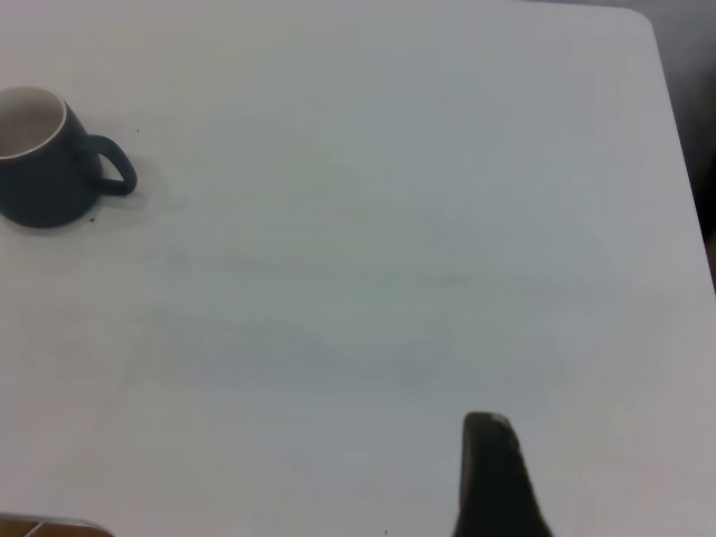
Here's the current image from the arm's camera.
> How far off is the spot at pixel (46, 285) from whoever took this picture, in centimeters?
It's 55.3 cm away.
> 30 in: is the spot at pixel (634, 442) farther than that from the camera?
No.
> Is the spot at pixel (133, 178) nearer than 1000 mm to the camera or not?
Yes.
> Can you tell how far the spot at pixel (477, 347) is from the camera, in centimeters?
I'd estimate 52.5 cm.
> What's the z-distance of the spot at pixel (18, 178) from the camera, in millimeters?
The depth is 523 mm.
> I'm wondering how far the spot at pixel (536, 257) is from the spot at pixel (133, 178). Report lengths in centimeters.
Best guess: 34.8 cm.
